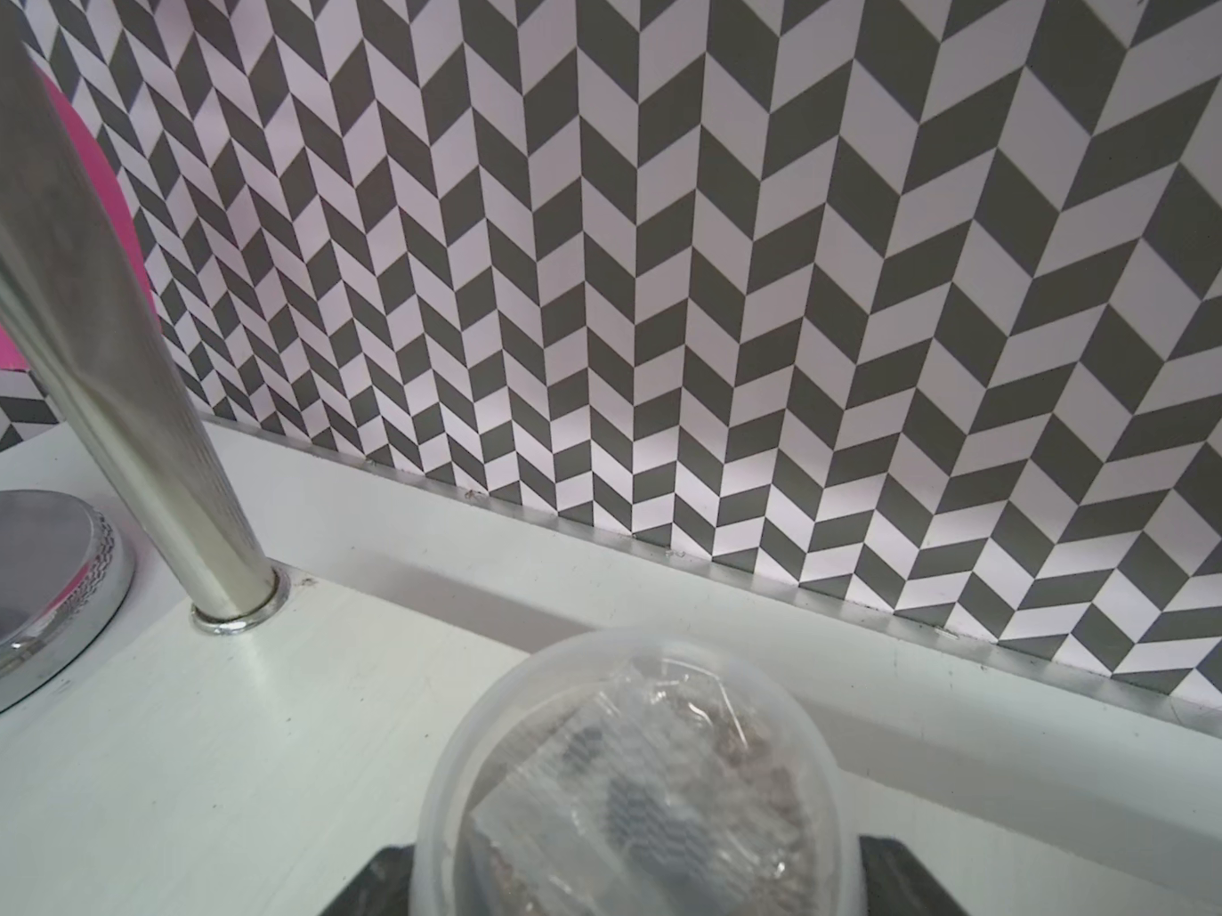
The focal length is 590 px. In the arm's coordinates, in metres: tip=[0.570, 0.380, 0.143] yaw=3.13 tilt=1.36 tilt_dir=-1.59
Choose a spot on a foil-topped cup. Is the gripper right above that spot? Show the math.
Foil-topped cup: at (637, 798)
Where the gripper would land: (608, 863)
Error right in the image ≈ 0.005 m
Error up in the image ≈ 0.005 m
Image right, in the arm's axes = (cos(yaw), sin(yaw)) = (cos(3.13), sin(3.13)) = (-1.000, 0.012)
Image up, in the arm's axes = (-sin(yaw), cos(yaw)) = (-0.012, -1.000)
Move = error right * image right + error up * image up = 0.005 * (-1.000, 0.012) + 0.005 * (-0.012, -1.000) = (-0.005, -0.005) m
New position = tip + move = (0.570, 0.380) + (-0.005, -0.005) = (0.565, 0.375) m
Length of the move = sqrt((-0.005)^2 + (-0.005)^2) = 0.007 m
Lined up (within 0.02 m)? 0.007 < 0.02, so yes
